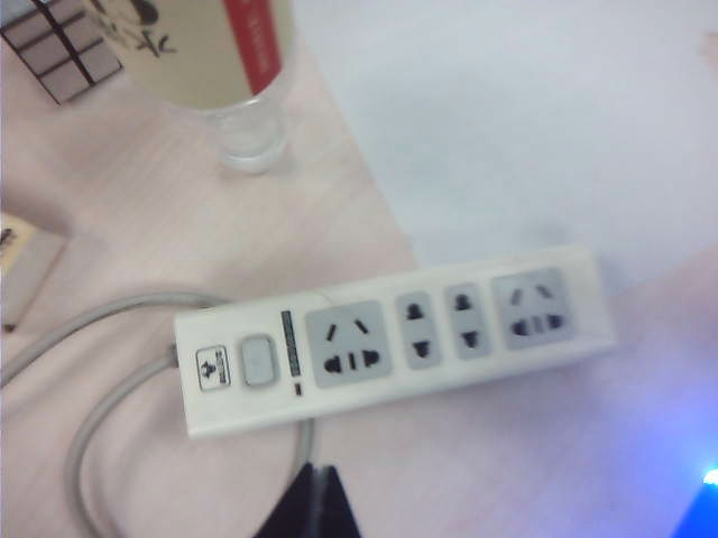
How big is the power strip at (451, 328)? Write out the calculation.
Physical size ≈ 19.3 cm
Opposite edges: (182, 377), (603, 301)
Apparent size = √((603 − 182)² + (377 − 301)²) = 428 px
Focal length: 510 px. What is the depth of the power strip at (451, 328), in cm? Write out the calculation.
Depth = focal length × physical size ÷ apparent size = 510 × 19.3 ÷ 428 = 23.0 cm
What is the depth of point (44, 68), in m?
0.25
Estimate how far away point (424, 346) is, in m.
0.23
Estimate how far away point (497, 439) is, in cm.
26.1
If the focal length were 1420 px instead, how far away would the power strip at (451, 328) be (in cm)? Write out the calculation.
Depth = focal length × physical size ÷ apparent size = 1420 × 19.3 ÷ 428 = 64.0 cm
